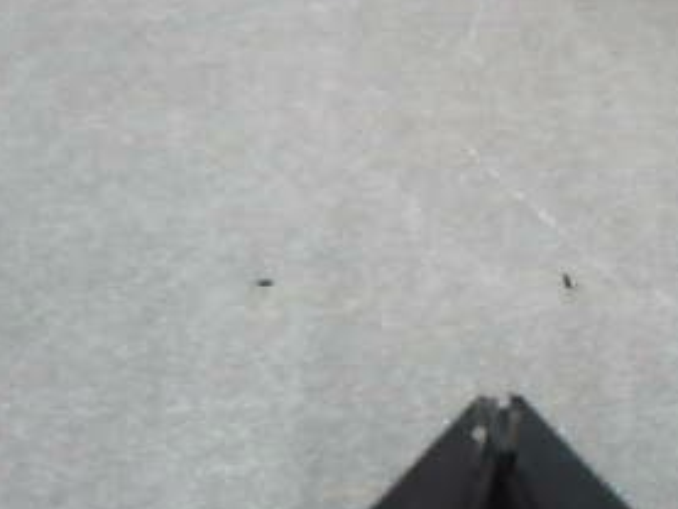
What depth would a depth sensor at the camera report for point [64, 94]? Use millimeters. 335
Checking: how far is point [346, 133] from my camera right now? Use millimeters. 310
Straight-line distance, point [162, 104] to point [346, 133]? Use millimeters. 56
Would point [265, 407] be farther from the viewpoint than point [1, 231]? no
Estimate depth: point [498, 419]. Use millimeters. 121
Depth to point [356, 368], please. Use millimeters. 250
